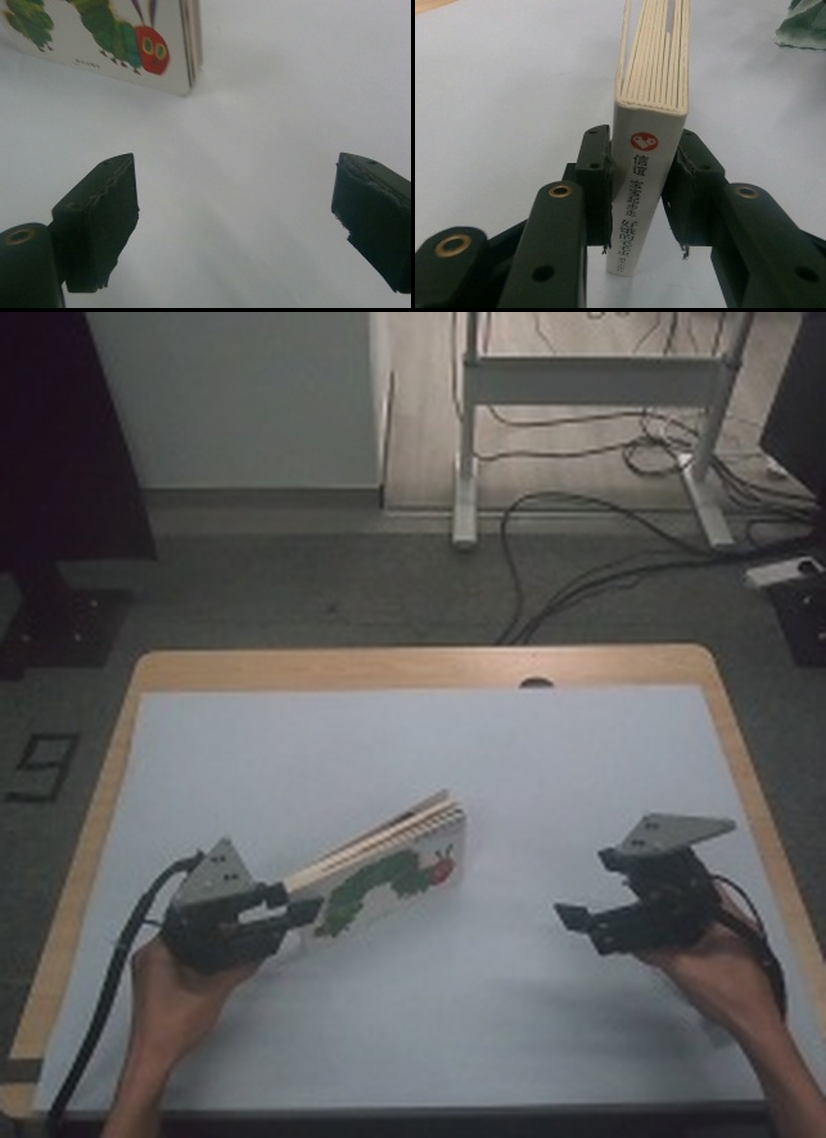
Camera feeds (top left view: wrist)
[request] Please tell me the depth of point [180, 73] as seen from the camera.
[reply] 22.1cm
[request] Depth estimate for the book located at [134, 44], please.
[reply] 21.2cm
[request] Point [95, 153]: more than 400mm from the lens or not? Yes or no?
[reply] no
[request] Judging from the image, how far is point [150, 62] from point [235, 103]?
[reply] 7.5cm
